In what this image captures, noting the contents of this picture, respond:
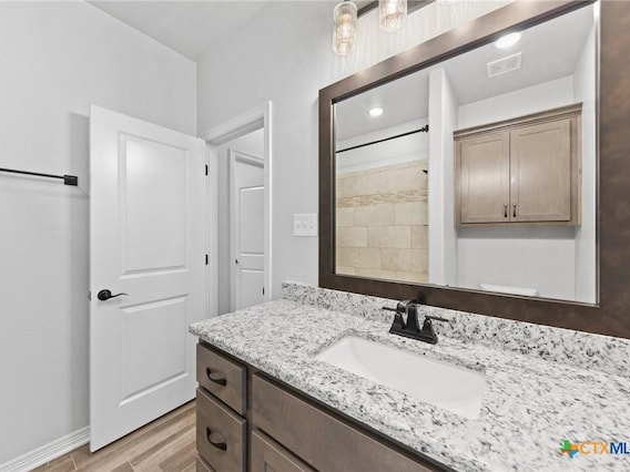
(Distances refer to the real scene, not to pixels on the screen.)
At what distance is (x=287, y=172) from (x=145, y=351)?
1460mm

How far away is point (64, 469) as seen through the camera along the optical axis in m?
1.35

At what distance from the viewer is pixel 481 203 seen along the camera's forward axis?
92 centimetres

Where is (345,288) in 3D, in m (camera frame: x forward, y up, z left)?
(1.25, -0.24, -0.13)

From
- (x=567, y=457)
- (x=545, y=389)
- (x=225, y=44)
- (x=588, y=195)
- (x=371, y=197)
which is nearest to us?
(x=567, y=457)

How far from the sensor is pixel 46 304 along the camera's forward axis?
4.62 ft

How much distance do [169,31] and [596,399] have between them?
8.73 ft

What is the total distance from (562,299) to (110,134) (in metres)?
2.19

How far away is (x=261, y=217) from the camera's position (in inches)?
107

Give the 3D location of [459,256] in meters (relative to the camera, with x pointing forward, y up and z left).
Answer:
(0.98, -0.07, -0.50)

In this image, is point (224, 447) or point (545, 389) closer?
point (545, 389)

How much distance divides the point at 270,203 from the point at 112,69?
1382mm

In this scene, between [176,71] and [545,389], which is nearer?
[545,389]

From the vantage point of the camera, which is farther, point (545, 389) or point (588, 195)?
point (588, 195)

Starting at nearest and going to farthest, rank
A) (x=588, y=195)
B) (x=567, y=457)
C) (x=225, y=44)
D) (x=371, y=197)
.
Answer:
(x=567, y=457) → (x=588, y=195) → (x=371, y=197) → (x=225, y=44)

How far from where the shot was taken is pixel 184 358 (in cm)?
191

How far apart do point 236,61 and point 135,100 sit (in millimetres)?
746

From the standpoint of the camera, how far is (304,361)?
29.5 inches

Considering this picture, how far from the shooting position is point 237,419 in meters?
0.84

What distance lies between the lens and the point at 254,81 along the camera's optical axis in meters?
1.68

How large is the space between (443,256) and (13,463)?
89.7 inches

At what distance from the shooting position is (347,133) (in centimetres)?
126

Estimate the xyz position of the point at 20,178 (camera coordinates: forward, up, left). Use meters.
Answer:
(1.33, 0.30, 1.55)
